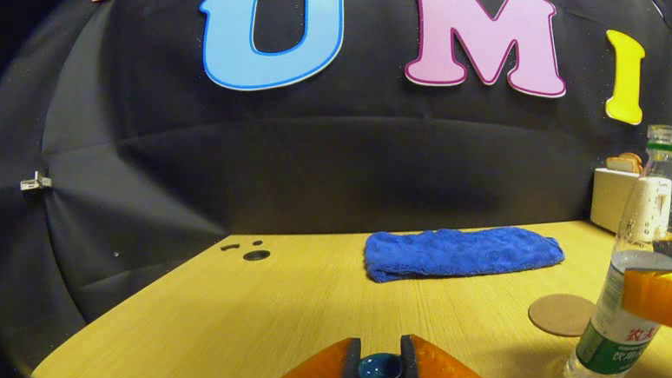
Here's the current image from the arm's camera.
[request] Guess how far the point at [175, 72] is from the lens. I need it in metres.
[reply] 0.492
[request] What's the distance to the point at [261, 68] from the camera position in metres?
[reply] 0.476
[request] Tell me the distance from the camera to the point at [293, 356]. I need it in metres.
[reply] 0.212
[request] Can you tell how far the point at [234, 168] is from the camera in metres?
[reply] 0.558
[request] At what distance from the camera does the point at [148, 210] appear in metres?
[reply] 0.575
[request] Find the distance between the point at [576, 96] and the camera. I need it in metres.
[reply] 0.402
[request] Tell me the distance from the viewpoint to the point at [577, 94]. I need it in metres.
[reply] 0.399
